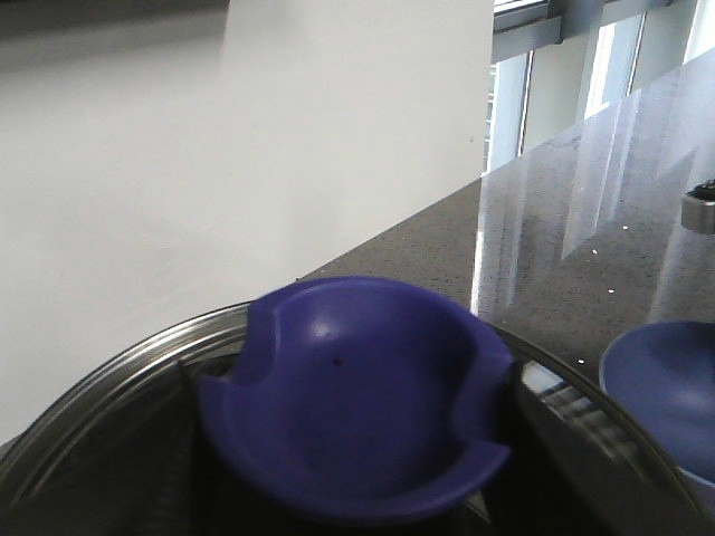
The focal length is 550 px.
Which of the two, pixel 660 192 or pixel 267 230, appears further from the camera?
pixel 660 192

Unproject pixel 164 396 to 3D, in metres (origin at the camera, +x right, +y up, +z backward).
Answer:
(-0.033, -0.026, -0.096)

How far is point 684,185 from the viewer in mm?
750

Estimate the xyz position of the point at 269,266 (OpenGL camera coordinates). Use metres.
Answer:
(-0.088, -0.020, -0.545)

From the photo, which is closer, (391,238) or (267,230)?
(267,230)

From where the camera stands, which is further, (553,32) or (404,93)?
(553,32)

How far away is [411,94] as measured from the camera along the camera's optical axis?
2.026 ft

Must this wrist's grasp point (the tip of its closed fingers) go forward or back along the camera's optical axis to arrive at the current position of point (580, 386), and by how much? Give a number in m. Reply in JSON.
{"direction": "forward", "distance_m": 0.040}

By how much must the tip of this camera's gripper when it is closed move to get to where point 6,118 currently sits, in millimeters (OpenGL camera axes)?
(-220, 112, -232)

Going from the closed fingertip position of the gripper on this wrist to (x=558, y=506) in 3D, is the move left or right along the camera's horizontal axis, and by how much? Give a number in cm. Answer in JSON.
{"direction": "right", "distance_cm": 3.0}

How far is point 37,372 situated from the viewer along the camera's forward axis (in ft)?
1.352

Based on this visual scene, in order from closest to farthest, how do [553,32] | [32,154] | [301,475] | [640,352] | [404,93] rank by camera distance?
1. [301,475]
2. [32,154]
3. [640,352]
4. [404,93]
5. [553,32]

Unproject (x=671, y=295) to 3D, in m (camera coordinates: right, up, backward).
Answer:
(0.308, -0.049, -0.546)

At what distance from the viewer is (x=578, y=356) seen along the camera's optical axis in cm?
47.6

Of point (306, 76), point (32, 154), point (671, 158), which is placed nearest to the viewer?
point (32, 154)

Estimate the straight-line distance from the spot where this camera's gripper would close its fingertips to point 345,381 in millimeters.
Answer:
8

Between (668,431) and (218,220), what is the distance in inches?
15.07

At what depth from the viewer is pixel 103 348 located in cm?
44.4

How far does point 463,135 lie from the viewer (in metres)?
0.718

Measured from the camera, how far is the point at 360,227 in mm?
629

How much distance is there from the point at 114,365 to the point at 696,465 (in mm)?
371

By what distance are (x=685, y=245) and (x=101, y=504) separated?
0.682 m

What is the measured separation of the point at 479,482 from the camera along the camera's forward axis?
3.27 inches

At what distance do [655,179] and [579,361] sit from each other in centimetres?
42.2

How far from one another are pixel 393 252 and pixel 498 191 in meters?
0.213

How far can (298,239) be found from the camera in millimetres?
563

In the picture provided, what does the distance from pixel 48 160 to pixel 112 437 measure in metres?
0.351
